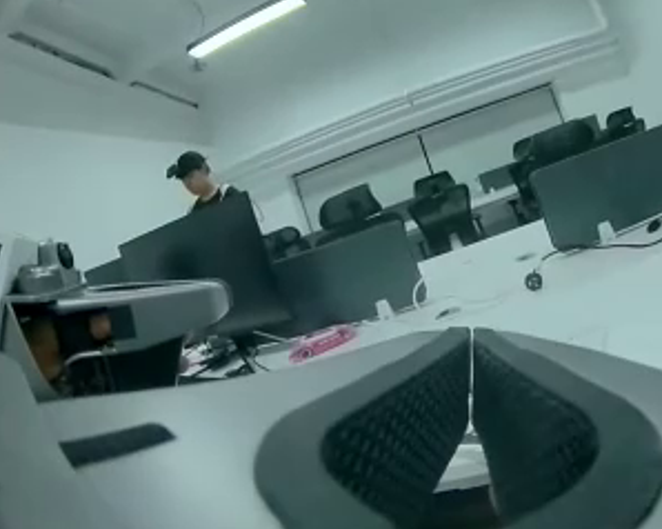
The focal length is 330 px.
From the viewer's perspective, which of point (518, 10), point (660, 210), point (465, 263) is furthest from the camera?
point (518, 10)

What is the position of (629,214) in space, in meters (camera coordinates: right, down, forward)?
(0.755, -0.085, 0.639)

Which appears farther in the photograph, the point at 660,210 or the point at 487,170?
the point at 487,170

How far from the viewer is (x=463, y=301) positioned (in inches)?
33.61

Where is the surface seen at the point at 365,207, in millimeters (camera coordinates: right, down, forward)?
(164, -278, 1706)

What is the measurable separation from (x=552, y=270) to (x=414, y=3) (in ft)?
11.493

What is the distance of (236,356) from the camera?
3.885 feet

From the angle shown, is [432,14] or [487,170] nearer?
[432,14]

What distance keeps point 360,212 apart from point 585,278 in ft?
4.098

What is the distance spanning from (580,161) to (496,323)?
1.552ft

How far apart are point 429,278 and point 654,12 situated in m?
3.300

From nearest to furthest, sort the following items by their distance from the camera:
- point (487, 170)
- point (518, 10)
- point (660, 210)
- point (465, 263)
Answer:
point (660, 210), point (465, 263), point (518, 10), point (487, 170)

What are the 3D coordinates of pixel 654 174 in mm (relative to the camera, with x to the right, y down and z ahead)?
(817, -186, 579)

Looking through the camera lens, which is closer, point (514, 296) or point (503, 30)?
point (514, 296)

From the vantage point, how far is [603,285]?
1.736 feet

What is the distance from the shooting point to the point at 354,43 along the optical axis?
325.2 centimetres

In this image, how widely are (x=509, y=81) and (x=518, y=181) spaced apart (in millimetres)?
1185

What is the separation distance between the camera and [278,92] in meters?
3.798

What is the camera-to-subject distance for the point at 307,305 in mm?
1089

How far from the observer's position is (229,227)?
38.25 inches

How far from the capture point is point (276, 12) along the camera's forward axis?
2.393m

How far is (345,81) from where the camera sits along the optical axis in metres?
3.418

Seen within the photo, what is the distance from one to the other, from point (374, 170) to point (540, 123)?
2.152 meters
